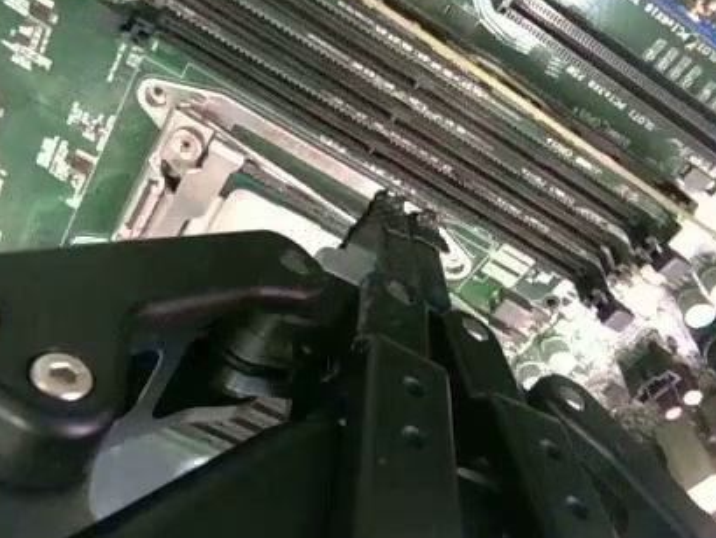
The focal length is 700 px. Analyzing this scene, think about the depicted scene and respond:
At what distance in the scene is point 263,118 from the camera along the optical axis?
178 millimetres

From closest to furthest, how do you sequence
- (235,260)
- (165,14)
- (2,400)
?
(2,400) < (235,260) < (165,14)

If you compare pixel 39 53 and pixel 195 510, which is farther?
pixel 39 53

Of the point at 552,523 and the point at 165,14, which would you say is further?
the point at 165,14

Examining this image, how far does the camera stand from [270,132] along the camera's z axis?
0.588ft

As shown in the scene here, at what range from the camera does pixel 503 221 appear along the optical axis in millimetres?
188

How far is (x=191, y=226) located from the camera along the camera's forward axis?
19.0 cm

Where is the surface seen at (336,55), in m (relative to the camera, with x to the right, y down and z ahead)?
(-0.005, -0.051, 0.167)

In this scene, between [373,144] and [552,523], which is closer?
[552,523]

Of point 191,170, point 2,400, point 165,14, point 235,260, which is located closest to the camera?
point 2,400

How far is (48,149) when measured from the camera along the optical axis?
187 millimetres

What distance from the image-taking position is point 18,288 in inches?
3.03

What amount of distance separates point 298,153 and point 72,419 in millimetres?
124

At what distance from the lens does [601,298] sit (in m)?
0.189

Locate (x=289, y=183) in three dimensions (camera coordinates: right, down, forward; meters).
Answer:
(-0.018, -0.023, 0.185)

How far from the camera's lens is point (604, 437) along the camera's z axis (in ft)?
0.361

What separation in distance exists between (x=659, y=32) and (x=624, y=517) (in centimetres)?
11.5

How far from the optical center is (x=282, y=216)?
18.7 cm

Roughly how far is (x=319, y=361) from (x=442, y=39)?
3.56 inches

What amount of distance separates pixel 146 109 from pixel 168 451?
0.125 metres

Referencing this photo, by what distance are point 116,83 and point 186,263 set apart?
99 mm

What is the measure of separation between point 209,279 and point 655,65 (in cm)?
12.6

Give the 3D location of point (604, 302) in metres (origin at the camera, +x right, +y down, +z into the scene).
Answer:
(0.067, 0.009, 0.189)
